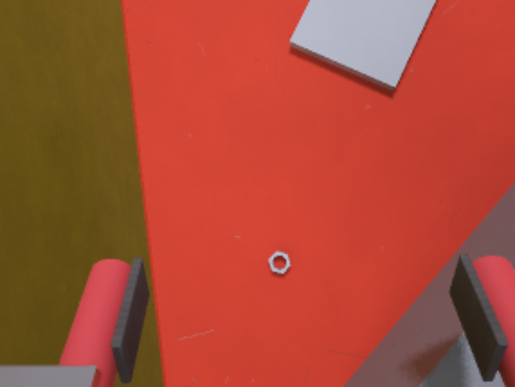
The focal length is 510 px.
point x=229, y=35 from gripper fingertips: 167 millimeters
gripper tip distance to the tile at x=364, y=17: 165 millimeters
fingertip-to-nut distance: 114 millimeters
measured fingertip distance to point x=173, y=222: 135 millimeters
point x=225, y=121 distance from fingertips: 140 millimeters
